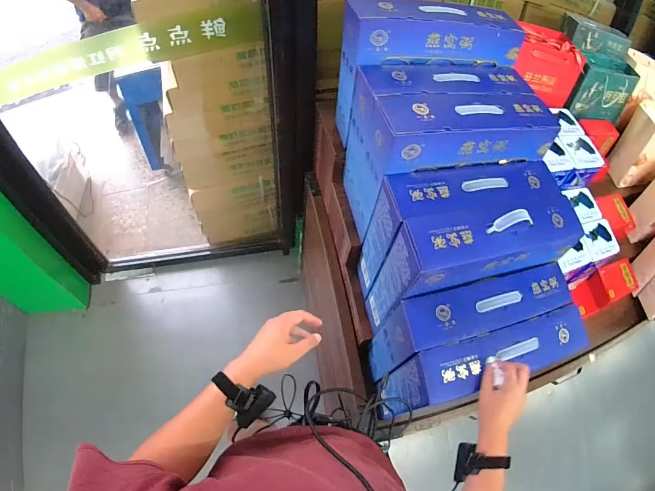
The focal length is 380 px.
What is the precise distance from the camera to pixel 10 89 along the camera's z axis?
70.0cm

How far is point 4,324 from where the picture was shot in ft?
3.691

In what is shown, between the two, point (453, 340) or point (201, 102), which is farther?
point (201, 102)

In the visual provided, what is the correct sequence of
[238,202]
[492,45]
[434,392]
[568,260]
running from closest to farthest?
[434,392]
[492,45]
[568,260]
[238,202]

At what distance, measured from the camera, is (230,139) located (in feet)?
3.958

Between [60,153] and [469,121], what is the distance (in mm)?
1774

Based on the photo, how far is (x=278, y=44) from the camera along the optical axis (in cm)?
77.0

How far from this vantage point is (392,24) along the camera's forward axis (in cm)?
59.3

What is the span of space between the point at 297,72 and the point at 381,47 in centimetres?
30.1

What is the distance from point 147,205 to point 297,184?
97.4 centimetres

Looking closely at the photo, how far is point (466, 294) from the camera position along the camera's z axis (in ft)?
2.163

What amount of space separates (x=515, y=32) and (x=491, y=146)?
11.16 inches

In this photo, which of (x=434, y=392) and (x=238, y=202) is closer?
(x=434, y=392)

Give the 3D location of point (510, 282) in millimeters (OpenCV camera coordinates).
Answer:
(365, 74, 682)

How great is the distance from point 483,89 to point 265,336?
606 millimetres

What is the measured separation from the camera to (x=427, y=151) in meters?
0.614

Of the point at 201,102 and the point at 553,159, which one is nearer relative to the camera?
the point at 553,159

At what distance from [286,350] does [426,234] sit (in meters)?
0.277

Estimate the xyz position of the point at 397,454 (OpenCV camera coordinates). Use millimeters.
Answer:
(331, 876, 1410)

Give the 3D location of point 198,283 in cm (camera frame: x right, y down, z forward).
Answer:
(-57.4, 17.7, 162.4)

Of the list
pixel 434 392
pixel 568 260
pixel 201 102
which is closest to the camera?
pixel 434 392

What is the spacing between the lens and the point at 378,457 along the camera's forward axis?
52.5 centimetres

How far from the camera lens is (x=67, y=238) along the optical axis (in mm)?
1160
